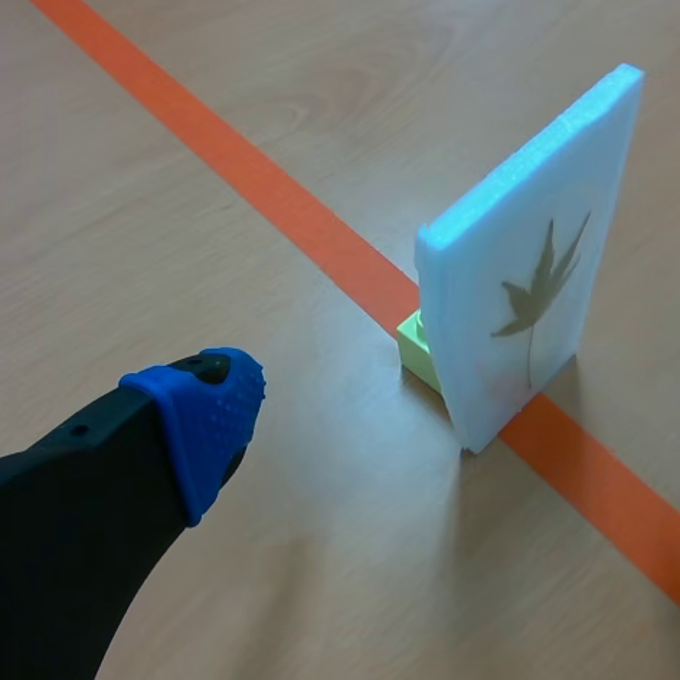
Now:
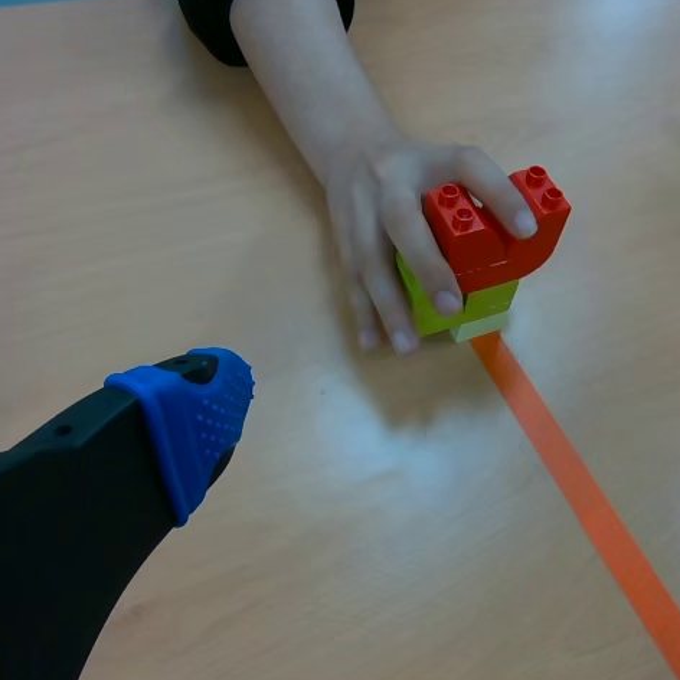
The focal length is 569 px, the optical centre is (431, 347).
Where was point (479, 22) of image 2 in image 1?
out of view
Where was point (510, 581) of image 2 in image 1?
out of view
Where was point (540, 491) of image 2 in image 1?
out of view
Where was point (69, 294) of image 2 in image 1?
out of view
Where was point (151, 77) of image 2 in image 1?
out of view
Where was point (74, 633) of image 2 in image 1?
on the gripper
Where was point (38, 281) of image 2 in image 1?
out of view
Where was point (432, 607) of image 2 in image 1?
out of view
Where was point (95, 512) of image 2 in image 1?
on the gripper
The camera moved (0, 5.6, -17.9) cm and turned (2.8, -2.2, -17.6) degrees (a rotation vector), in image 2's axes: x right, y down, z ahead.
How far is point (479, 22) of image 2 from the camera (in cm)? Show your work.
Same point in image 1: out of view, so can't triangulate
Estimated depth ~ 49.5 cm
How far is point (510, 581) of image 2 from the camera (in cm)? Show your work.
Same point in image 1: out of view, so can't triangulate
Estimated depth ~ 26.3 cm
